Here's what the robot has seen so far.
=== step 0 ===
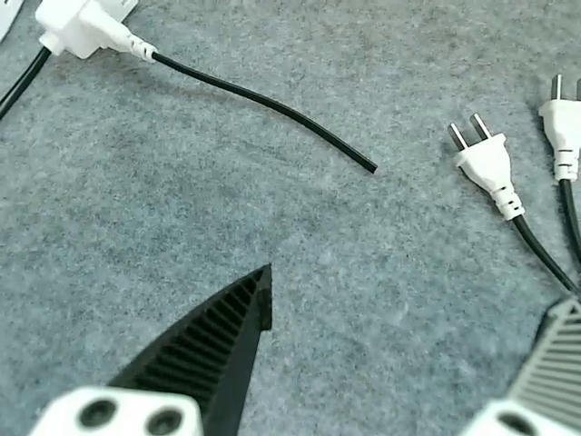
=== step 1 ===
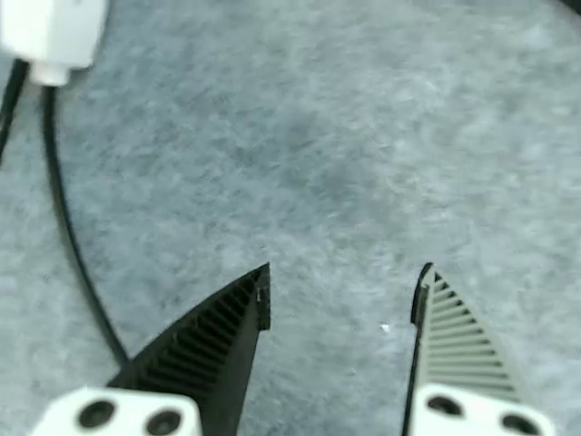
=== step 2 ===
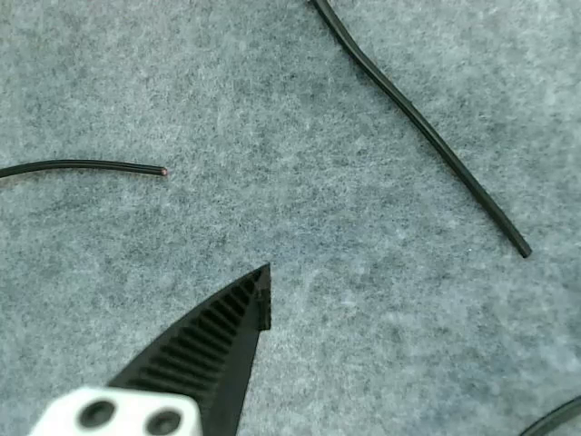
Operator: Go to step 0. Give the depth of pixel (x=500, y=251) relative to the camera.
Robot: approximately 7.5 inches
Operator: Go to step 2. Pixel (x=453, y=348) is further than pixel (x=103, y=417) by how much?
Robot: approximately 3.3 inches
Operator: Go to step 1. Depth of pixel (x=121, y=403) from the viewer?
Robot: approximately 2.9 inches
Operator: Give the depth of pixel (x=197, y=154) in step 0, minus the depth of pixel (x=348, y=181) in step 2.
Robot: 1.8 inches
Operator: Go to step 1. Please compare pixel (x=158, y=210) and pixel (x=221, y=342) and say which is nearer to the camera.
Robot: pixel (x=221, y=342)
